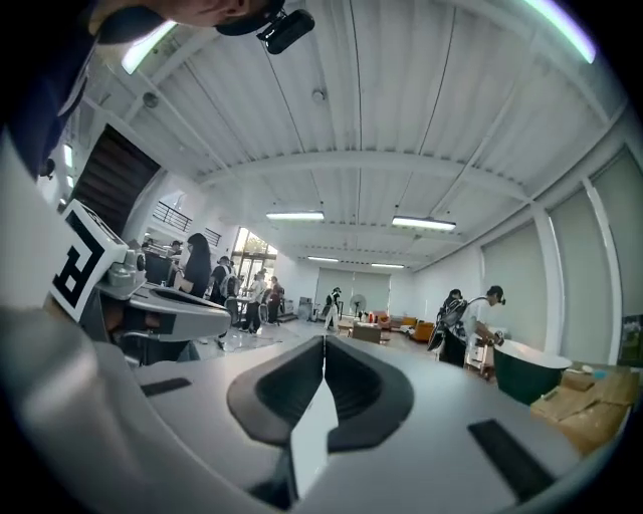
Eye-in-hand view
between the surface at (225,163) and the surface at (185,280) which is further from camera -> The surface at (225,163)
Quick one: the surface at (209,181) or the surface at (299,127), which is farther out from the camera? -> The surface at (209,181)
For the surface at (312,187) and the surface at (197,289), which is farther from the camera? -> The surface at (312,187)
Can you tell how far the surface at (385,201) is from the camera? -> 9 ft
How far is the surface at (299,127) from the surface at (185,280)? -> 7 ft
